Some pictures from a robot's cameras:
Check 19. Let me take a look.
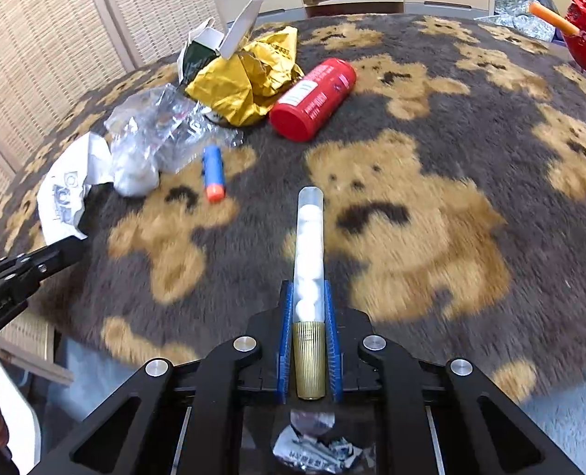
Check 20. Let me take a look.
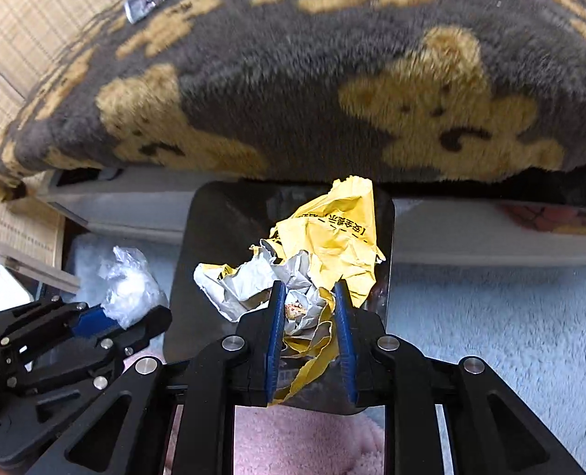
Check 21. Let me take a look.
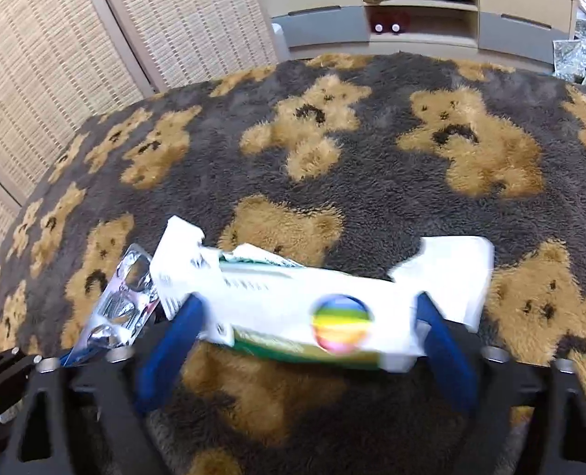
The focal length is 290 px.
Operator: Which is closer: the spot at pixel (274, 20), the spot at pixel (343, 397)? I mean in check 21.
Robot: spot at pixel (343, 397)
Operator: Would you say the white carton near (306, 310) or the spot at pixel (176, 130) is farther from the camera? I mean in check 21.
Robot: spot at pixel (176, 130)
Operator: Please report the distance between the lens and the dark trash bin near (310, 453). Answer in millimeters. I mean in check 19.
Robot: 86
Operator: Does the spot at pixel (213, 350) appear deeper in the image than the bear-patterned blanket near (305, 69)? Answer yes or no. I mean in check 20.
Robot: no
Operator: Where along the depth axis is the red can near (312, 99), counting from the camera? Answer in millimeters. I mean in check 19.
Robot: 178
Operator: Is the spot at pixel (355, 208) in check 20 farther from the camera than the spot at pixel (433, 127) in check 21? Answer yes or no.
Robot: no
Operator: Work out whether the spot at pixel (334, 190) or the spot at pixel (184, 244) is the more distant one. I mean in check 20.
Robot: spot at pixel (184, 244)
